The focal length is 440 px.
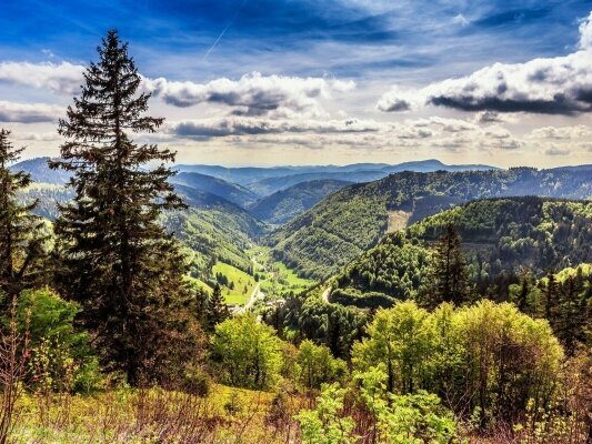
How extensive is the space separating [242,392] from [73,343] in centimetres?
1680

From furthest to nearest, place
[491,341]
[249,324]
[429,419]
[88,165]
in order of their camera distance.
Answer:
[249,324]
[491,341]
[88,165]
[429,419]

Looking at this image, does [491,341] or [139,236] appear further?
[491,341]

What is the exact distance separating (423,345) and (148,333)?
3136 centimetres

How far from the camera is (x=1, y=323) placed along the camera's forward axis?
19133 millimetres

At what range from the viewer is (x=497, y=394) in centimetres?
4131

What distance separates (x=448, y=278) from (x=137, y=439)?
52.0m

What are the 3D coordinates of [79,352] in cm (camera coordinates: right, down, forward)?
(-976, 588, 1986)

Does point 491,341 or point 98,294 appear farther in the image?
point 491,341

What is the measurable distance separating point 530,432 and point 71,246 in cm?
2326

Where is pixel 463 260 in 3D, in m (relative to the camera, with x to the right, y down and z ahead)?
(20.41, 4.67, 54.50)

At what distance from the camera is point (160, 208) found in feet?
83.9

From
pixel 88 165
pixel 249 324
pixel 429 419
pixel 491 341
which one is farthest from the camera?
pixel 249 324

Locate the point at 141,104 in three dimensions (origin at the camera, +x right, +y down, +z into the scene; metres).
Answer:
(-8.41, -6.37, 24.05)

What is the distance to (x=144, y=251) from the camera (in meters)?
24.8

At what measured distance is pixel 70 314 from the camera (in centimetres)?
1909

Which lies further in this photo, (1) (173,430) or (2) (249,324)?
(2) (249,324)

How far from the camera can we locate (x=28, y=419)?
9375 millimetres

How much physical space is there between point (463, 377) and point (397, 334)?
7.57 metres

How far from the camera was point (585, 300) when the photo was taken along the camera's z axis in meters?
78.3

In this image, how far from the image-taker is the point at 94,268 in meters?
24.1

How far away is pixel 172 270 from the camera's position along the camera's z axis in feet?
96.6

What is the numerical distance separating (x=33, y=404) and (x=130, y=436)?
5356 mm
